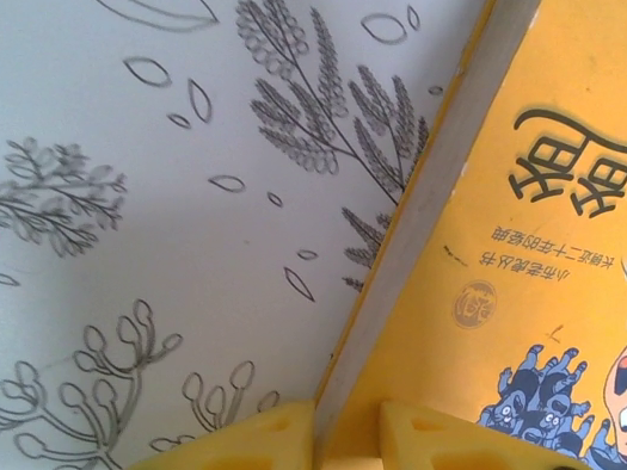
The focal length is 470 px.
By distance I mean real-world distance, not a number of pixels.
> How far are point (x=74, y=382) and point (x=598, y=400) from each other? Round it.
11 cm
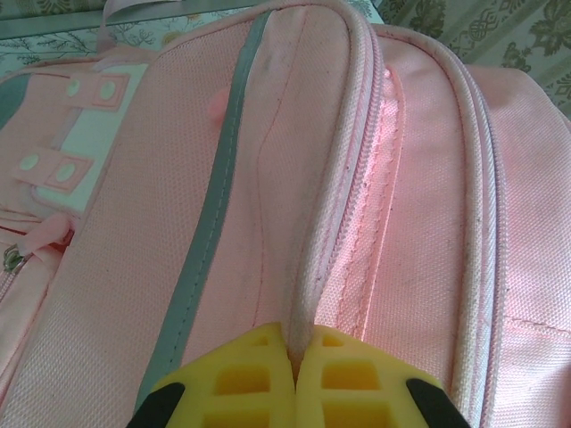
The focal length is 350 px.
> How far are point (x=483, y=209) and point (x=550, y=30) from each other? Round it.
48 cm
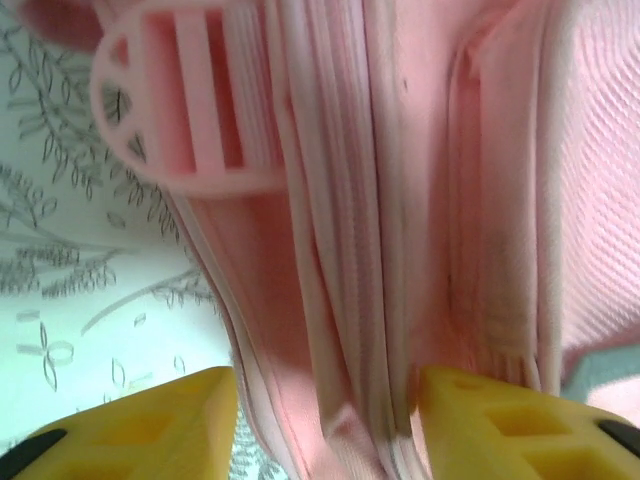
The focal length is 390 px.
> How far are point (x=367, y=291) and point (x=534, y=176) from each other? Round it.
4 cm
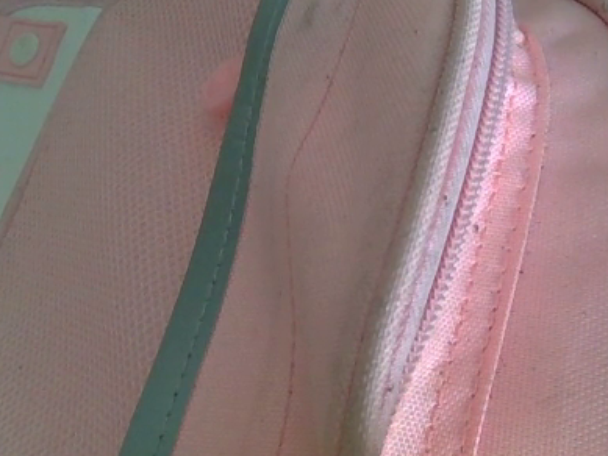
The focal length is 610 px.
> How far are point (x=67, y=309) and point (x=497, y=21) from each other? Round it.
11 cm
